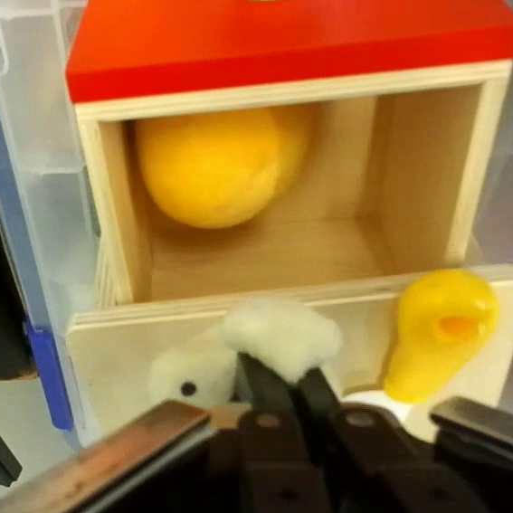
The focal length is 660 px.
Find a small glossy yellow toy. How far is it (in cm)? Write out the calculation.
Pixel: (450, 306)
Opposite edges: (400, 301), (463, 364)
Size in the image = sqrt((463 - 400)^2 + (364 - 301)^2) = 89 px
Actual size ≈ 2.8 cm
Depth = focal length * actual size / size in the image = 660 * 2.8 / 89 = 20.8 cm
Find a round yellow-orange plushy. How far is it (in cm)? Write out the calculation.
Pixel: (221, 159)
Opposite edges: (142, 177), (302, 162)
Size in the image = sqrt((302 - 142)^2 + (177 - 162)^2) = 161 px
Actual size ≈ 5.6 cm
Depth = focal length * actual size / size in the image = 660 * 5.6 / 161 = 23.0 cm
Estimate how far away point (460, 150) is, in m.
0.191
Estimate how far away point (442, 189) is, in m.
0.209
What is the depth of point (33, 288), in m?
0.377
